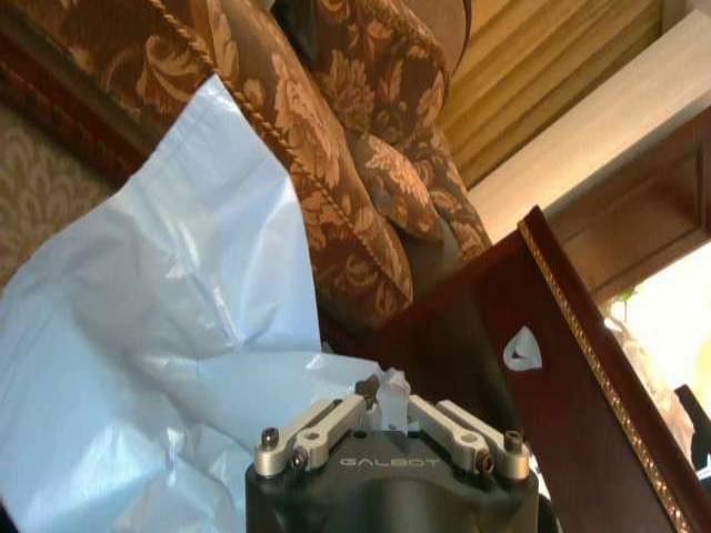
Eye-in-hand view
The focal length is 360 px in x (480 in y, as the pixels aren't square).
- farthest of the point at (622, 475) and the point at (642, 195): the point at (642, 195)
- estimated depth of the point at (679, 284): 2560 millimeters
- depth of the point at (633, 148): 2280 millimeters
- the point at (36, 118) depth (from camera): 694 millimeters
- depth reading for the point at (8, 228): 669 millimeters
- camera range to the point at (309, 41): 1174 millimeters
